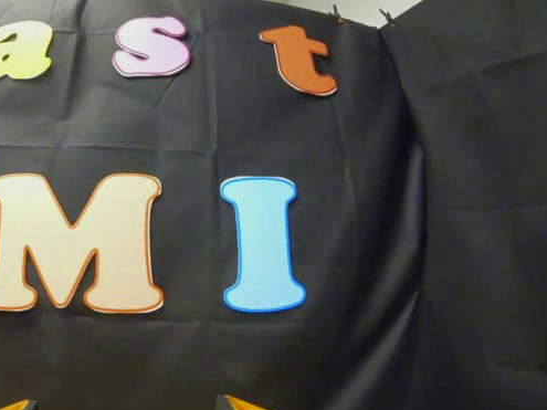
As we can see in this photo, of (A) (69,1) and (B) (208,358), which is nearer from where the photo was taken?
(B) (208,358)

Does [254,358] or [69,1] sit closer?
[254,358]

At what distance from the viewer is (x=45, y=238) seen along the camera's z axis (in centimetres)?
56.6

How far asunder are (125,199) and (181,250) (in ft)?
0.532

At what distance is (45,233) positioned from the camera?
56.8 centimetres

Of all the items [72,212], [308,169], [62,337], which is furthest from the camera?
[308,169]

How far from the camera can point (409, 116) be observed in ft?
3.344

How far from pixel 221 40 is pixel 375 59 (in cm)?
51.3

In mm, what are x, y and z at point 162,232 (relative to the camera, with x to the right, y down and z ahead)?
(-215, 61, 666)

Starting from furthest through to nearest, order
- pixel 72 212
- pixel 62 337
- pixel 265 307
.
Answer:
pixel 265 307
pixel 72 212
pixel 62 337

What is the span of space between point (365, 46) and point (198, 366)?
1.153 meters

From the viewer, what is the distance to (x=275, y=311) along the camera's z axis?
0.702 meters

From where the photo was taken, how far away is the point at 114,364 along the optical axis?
0.557m

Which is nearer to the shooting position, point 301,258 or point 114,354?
point 114,354

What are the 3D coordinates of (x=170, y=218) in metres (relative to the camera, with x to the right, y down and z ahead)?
(-0.204, 0.029, 0.682)

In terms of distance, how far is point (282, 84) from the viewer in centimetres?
89.2

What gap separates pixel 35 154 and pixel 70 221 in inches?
7.43

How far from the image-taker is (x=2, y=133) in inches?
23.13

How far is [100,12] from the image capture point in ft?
2.594

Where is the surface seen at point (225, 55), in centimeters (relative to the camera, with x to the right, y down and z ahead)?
(-8.8, -44.6, 86.4)

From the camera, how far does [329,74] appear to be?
96.7 cm

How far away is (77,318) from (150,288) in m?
0.157

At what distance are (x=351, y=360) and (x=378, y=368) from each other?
0.344ft
